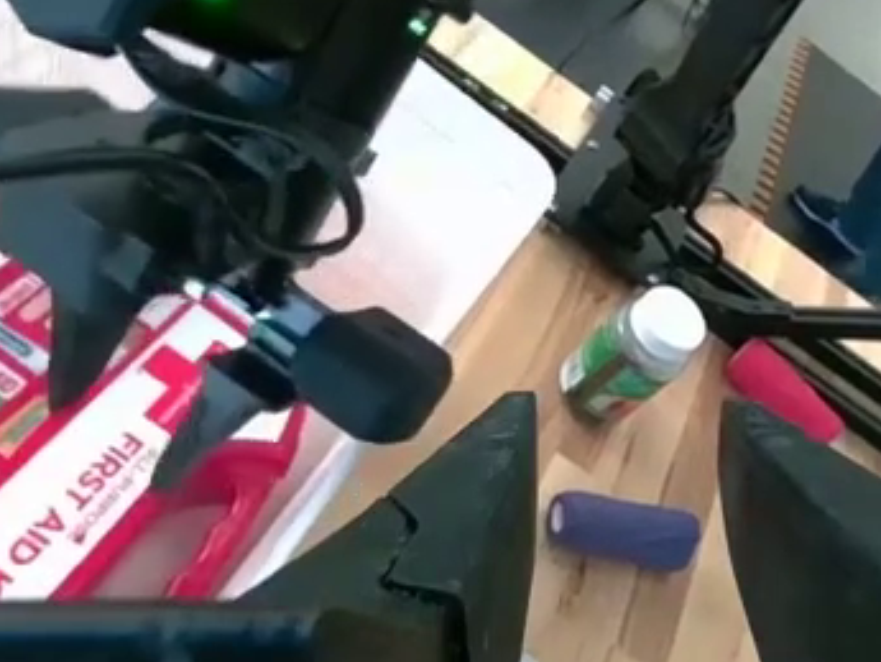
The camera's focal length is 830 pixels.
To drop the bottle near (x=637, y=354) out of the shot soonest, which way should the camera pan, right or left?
left
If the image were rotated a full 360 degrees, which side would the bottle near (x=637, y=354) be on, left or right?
right
